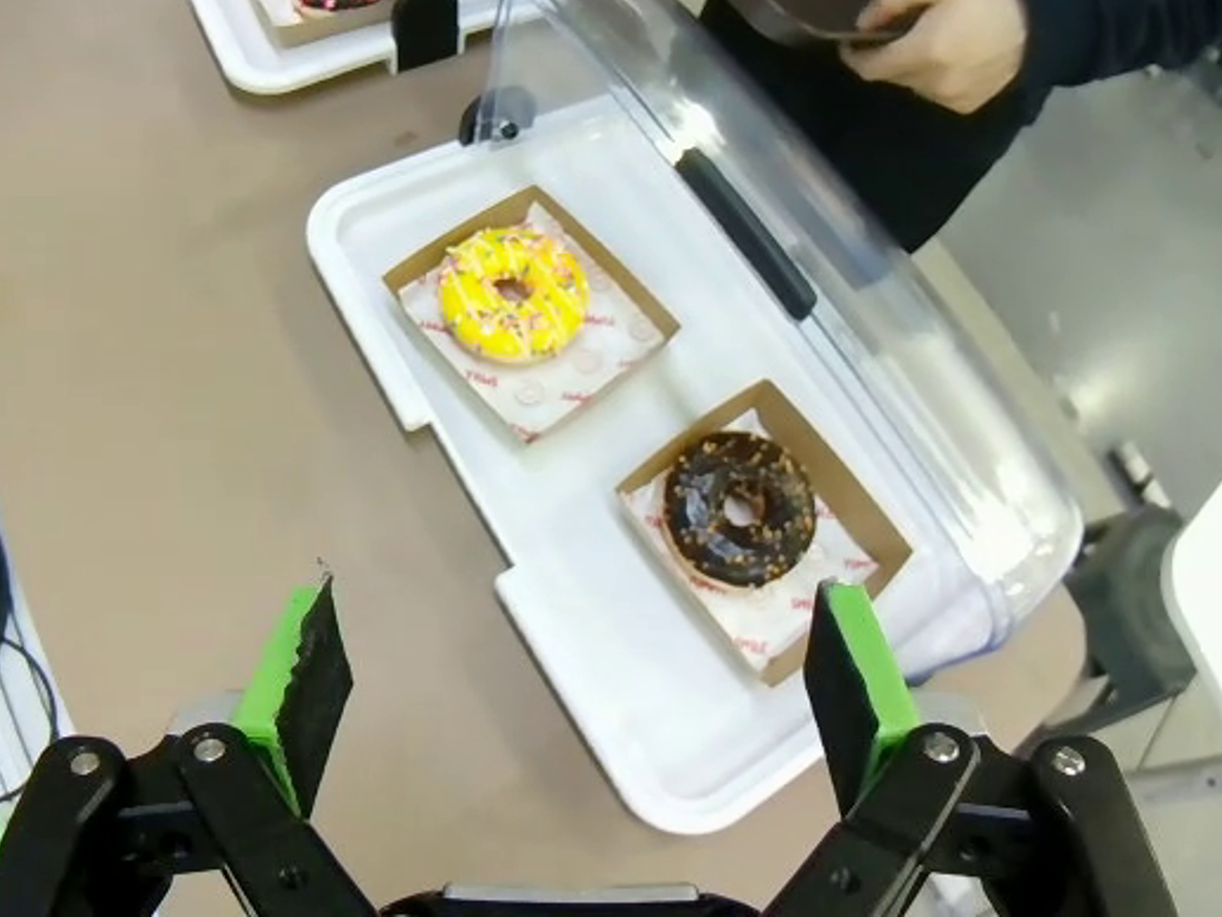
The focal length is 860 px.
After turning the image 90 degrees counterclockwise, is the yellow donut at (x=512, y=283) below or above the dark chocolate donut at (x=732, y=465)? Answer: below
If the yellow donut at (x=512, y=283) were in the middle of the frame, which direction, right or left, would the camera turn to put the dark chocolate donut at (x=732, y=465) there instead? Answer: right
